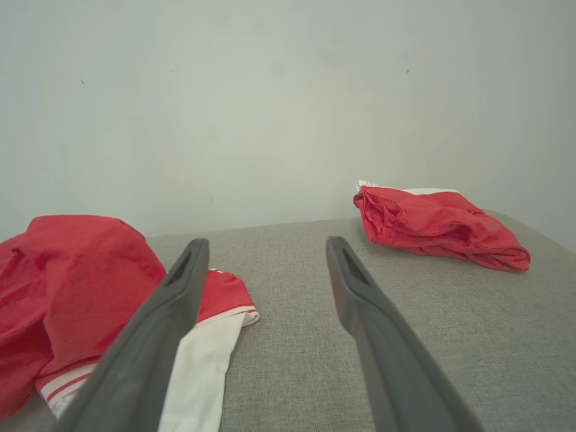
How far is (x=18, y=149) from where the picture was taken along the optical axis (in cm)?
54.4

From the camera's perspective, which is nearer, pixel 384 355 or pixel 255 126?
pixel 384 355

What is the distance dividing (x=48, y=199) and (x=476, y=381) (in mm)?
754

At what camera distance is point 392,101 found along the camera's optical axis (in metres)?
0.544

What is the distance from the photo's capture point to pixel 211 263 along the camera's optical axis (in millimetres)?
349

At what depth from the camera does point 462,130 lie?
1.858 ft

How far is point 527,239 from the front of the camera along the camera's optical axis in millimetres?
376

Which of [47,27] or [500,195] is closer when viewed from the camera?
[47,27]

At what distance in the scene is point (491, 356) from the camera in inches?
8.21

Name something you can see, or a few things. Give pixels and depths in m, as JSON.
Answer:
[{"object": "garment", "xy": [44, 287], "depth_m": 0.188}]

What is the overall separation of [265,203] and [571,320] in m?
0.479

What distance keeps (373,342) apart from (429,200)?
37.4cm

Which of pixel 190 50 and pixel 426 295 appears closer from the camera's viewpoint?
pixel 426 295

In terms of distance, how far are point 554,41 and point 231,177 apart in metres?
0.626

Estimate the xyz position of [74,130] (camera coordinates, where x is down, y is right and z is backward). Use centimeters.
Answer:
(-16.1, -40.0, -53.7)

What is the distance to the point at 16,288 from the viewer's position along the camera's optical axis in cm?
18.8

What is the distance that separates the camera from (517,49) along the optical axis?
521 mm

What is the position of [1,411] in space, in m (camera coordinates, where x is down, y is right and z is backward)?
(0.129, -0.189, -0.166)
